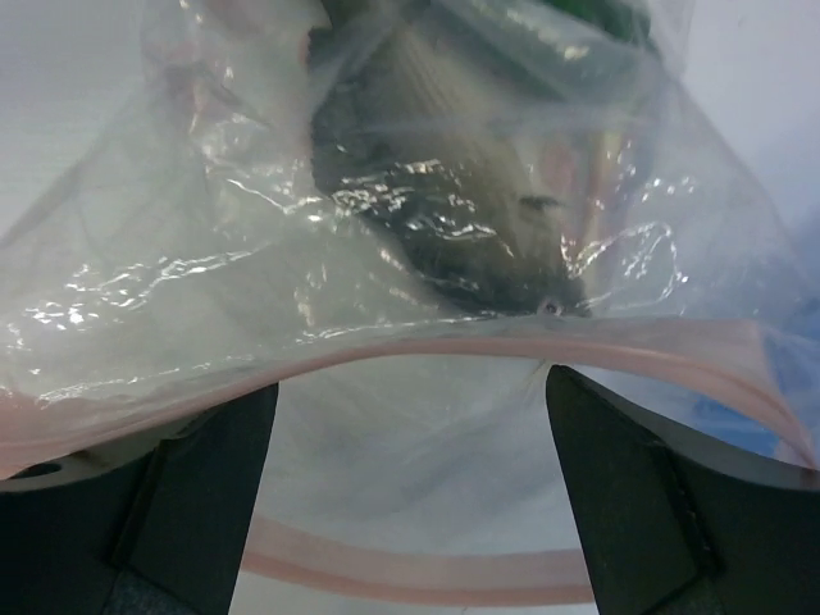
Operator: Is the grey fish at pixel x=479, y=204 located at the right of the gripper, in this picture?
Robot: yes
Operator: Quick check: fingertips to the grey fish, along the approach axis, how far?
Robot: 0.092 m
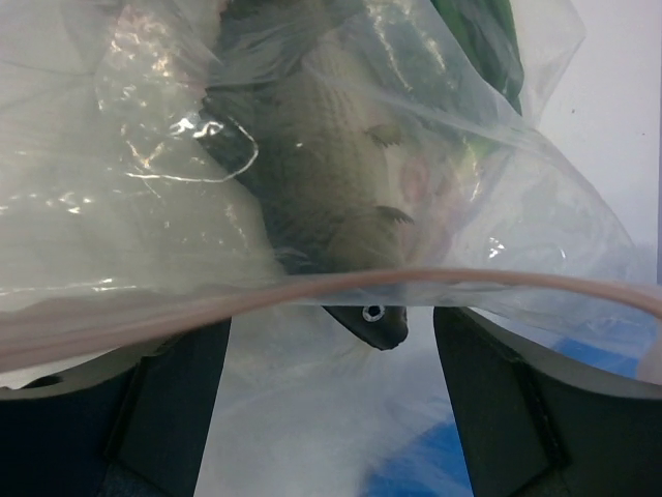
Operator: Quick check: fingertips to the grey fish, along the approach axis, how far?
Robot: 0.053 m
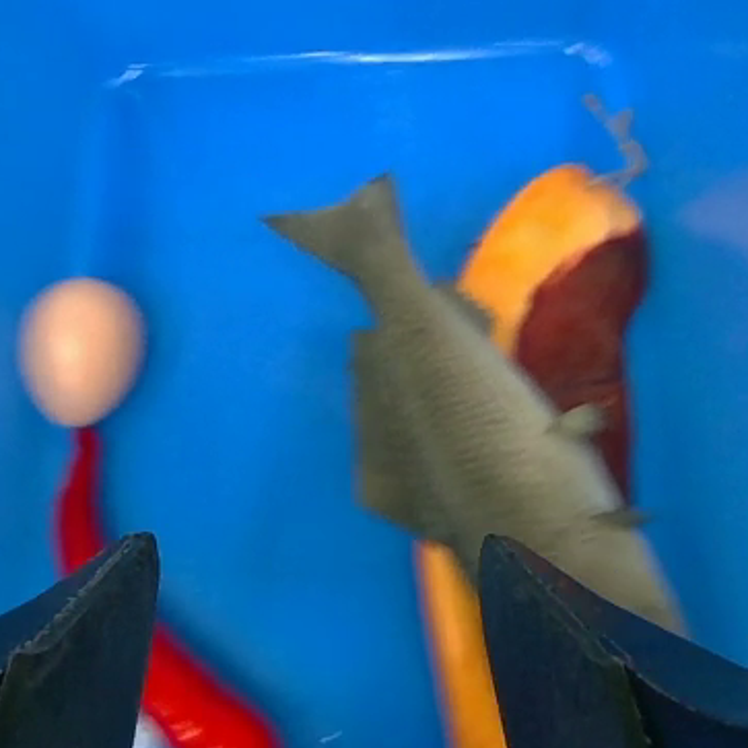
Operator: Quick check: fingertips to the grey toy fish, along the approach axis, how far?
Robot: 0.088 m
